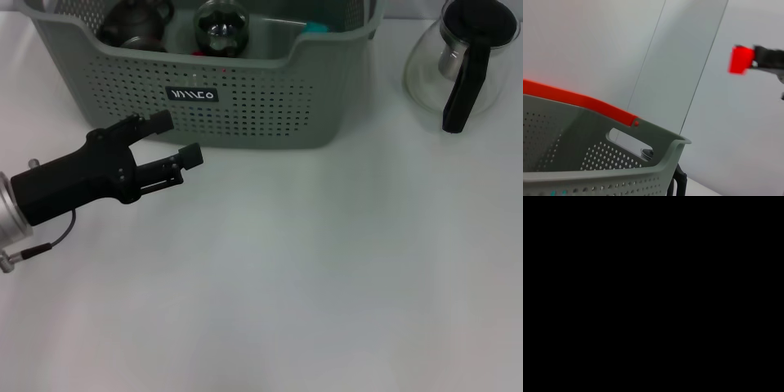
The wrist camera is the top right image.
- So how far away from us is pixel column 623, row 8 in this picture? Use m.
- 0.529 m.
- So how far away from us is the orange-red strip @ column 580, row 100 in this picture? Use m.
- 0.481 m.
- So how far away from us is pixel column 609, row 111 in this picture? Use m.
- 0.479 m.
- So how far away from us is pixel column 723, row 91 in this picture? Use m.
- 0.901 m.
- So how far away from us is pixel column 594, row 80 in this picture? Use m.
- 0.524 m.
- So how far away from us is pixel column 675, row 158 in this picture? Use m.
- 0.336 m.
